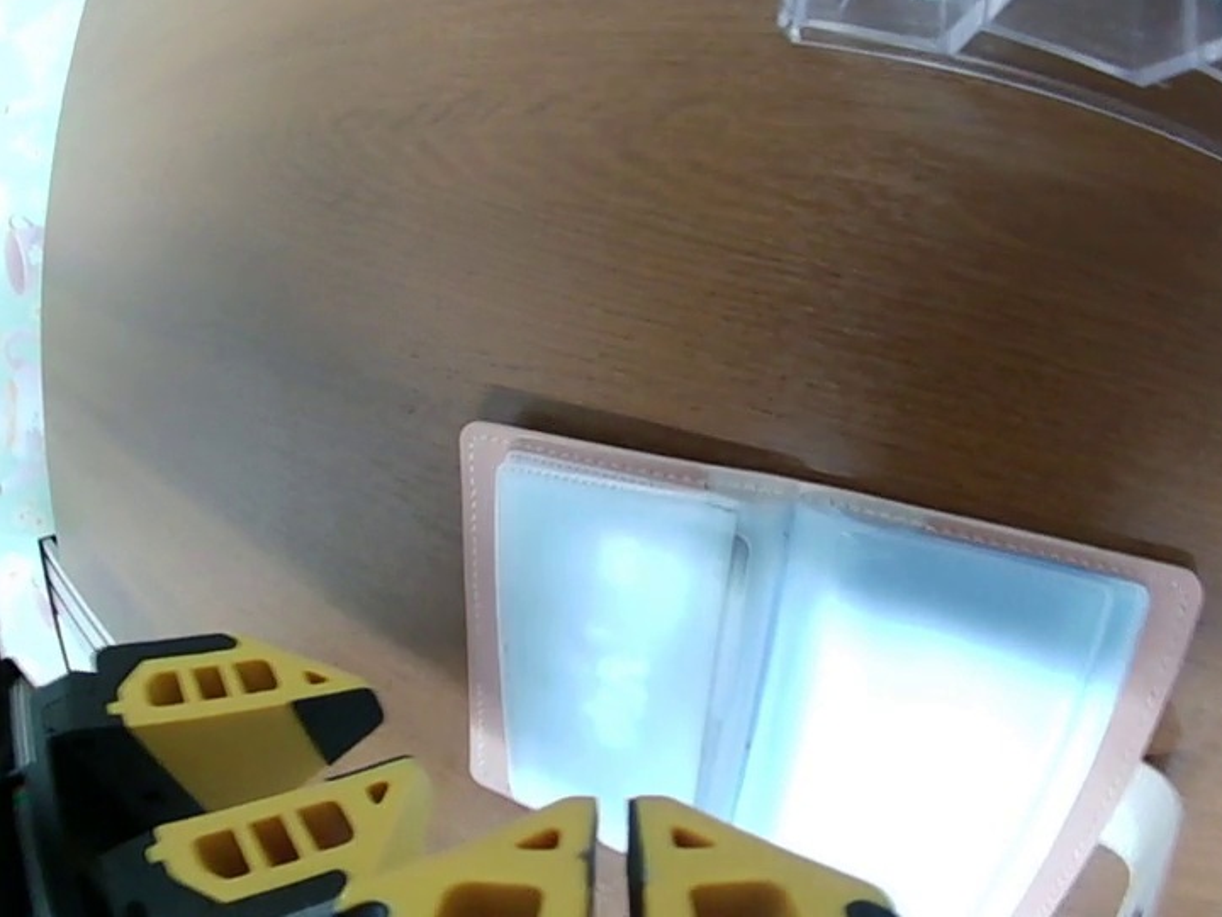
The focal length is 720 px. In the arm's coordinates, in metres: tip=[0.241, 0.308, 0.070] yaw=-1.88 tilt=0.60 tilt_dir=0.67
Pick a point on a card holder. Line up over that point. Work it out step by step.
Card holder: pixel (907, 693)
Where the gripper would land: (788, 649)
Gap right in the picture ≈ 0.025 m
Gap up in the picture ≈ -0.007 m
Picture right, in the arm's axes = (cos(yaw), sin(yaw)) = (cos(-1.88), sin(-1.88)) = (-0.304, -0.953)
Picture up, in the arm's axes = (-sin(yaw), cos(yaw)) = (0.953, -0.304)
Move = gap right × picture right + gap up × picture up = 0.025 × (-0.304, -0.953) + (-0.007) × (0.953, -0.304) = (-0.014, -0.022) m
Goal = tip + move = (0.241, 0.308) + (-0.014, -0.022) = (0.227, 0.286) m
Length of the move = √((-0.014)² + (-0.022)²) = 0.026 m
Lined up to begin with (within 0.02 m)? 0.026 ≥ 0.02, so no
